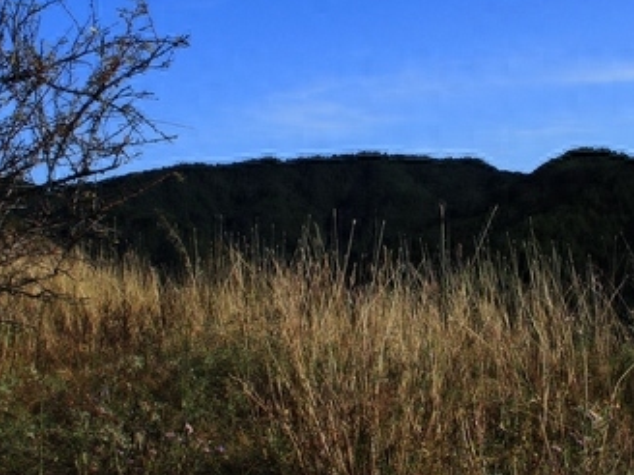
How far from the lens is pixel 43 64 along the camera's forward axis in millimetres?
4776

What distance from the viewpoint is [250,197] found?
2145cm

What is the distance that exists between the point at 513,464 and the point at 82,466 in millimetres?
1701

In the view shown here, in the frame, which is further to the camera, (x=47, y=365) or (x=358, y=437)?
(x=47, y=365)

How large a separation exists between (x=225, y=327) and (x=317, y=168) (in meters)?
15.1

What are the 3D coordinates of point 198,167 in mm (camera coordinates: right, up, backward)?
(-2404, 1434, -23256)

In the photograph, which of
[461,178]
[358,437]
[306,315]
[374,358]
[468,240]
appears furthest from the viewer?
[461,178]

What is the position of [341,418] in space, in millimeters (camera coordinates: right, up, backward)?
(100, -733, -4567)

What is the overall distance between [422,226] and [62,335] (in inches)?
356

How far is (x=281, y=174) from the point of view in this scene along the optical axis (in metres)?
22.4

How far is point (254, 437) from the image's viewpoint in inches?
192

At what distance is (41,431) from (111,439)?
0.51 metres

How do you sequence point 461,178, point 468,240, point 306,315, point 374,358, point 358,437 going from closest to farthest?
point 358,437, point 374,358, point 306,315, point 468,240, point 461,178

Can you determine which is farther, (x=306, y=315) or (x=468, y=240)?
(x=468, y=240)

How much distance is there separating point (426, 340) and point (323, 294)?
1243 millimetres

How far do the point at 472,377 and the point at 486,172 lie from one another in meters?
17.6

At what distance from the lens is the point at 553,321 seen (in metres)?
5.86

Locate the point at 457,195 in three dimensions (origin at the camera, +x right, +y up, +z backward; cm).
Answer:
(280, 83, -2240)

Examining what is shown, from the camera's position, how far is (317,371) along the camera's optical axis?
5.27 meters

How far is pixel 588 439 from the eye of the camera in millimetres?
4232

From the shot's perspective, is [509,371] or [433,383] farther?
[509,371]

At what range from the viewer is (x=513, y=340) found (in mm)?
5803

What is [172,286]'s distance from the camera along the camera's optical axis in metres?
9.89
